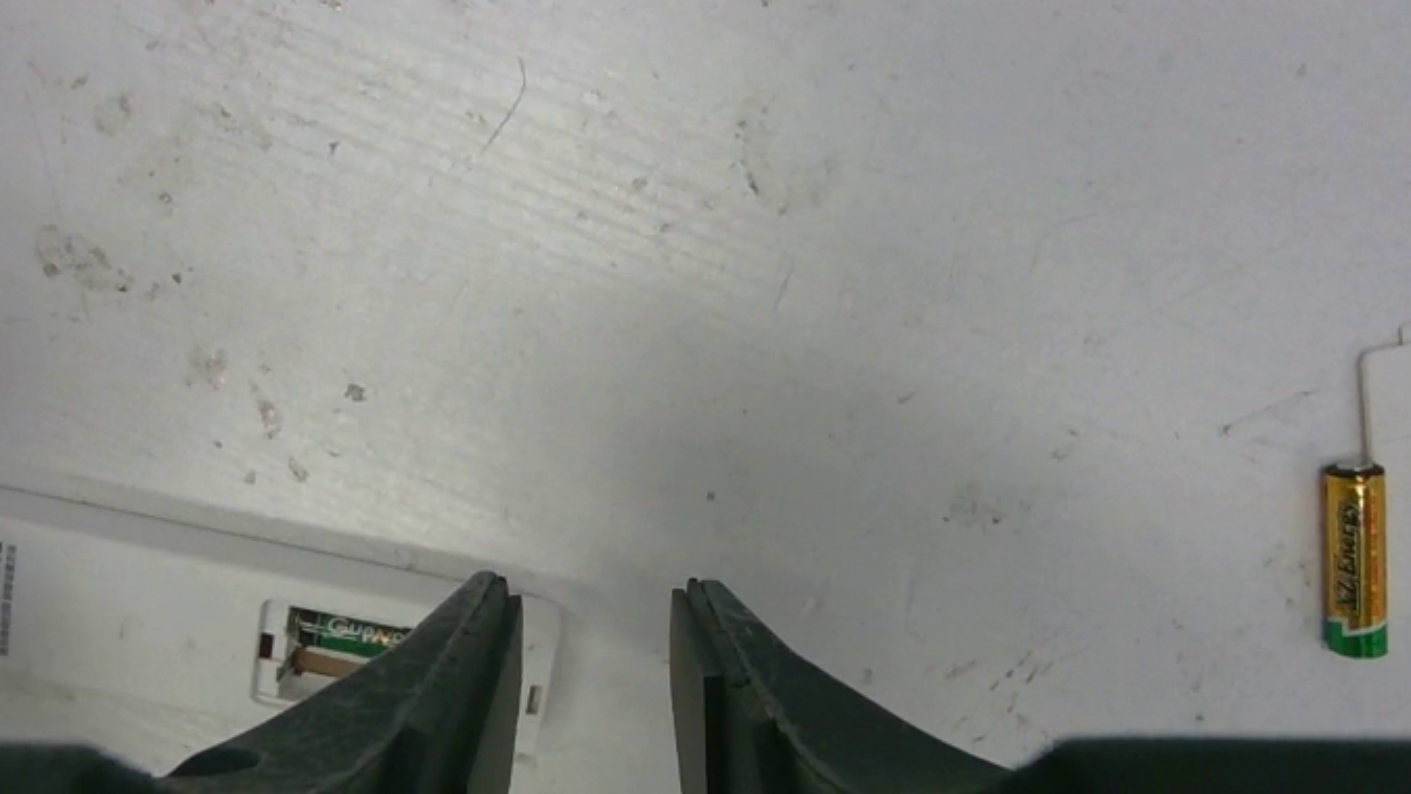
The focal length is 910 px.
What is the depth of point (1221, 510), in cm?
20.0
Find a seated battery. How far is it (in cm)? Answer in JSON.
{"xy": [350, 631], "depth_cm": 19.2}
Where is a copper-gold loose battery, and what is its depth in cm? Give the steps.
Location: (1353, 558)
Edge pixels: (1354, 466), (1354, 656)
Size in the image = 656 - 466 = 190 px
Physical size ~ 4.3 cm
Distance = focal length * physical size / size in the image = 910 * 4.3 / 190 = 20.6 cm
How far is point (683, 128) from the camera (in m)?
0.19
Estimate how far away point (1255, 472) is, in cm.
19.8
